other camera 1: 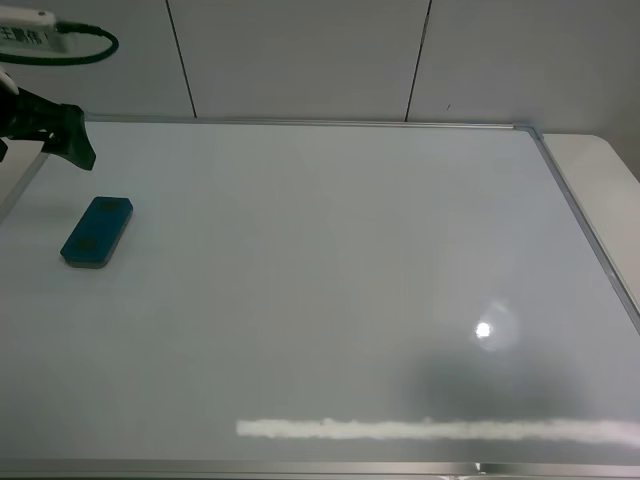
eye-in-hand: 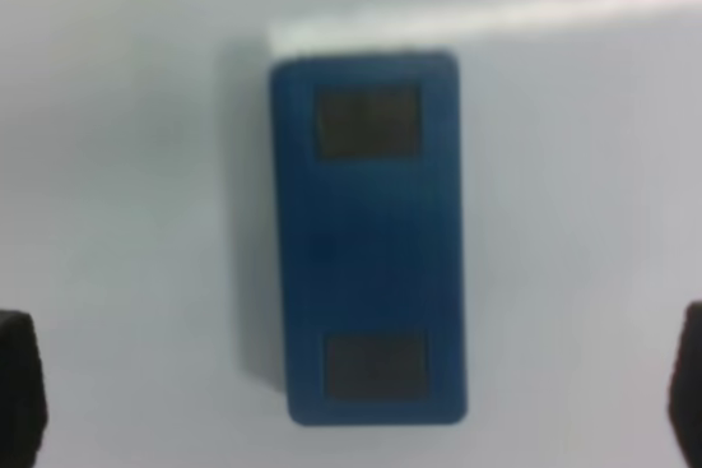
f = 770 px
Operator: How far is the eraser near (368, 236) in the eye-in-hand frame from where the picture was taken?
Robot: 206 mm.
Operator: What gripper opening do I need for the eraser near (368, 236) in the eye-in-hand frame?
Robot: 49 mm.
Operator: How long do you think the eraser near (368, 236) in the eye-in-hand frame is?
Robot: 101 mm.
